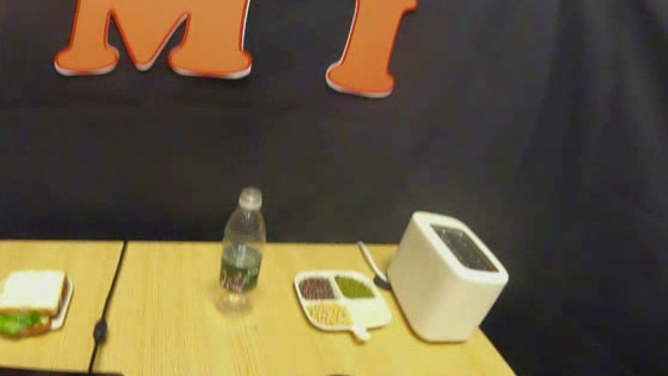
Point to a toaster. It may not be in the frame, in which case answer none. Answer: <445, 276>
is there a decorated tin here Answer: No
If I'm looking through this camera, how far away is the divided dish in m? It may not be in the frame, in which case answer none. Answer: I'd estimate 0.576 metres.
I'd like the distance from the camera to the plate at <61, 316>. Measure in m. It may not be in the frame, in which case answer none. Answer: 0.373 metres.
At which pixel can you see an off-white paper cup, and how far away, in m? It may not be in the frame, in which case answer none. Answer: none
